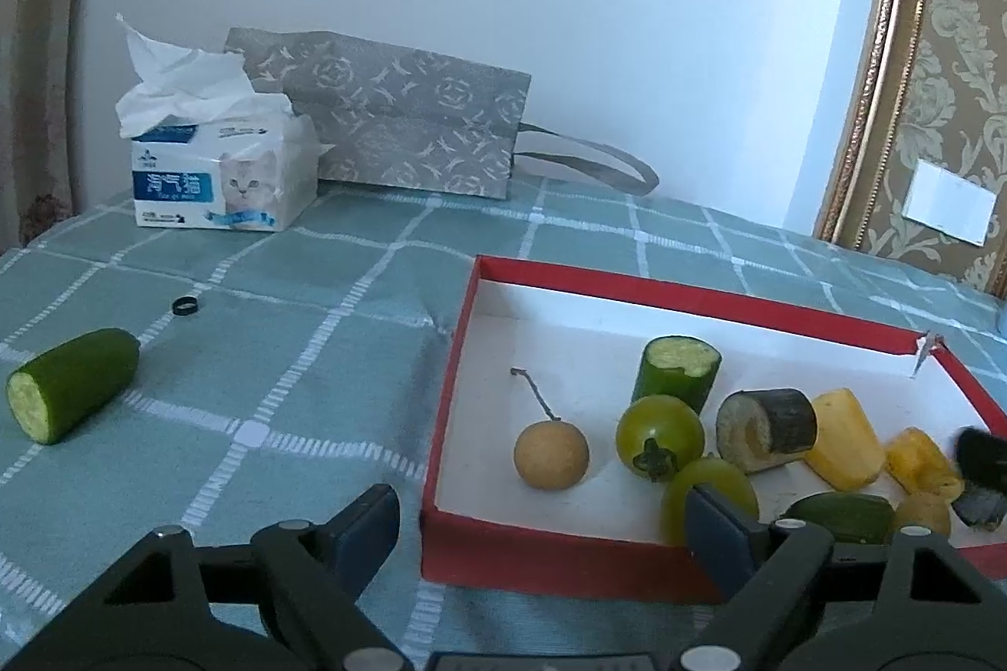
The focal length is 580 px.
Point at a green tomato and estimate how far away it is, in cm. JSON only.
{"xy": [661, 435], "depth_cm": 20.6}
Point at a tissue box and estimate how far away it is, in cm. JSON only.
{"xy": [235, 172], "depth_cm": 34.6}
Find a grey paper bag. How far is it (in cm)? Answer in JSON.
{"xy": [405, 117], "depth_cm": 46.7}
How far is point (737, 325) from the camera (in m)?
0.34
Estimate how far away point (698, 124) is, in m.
0.75
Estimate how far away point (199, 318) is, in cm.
27.0
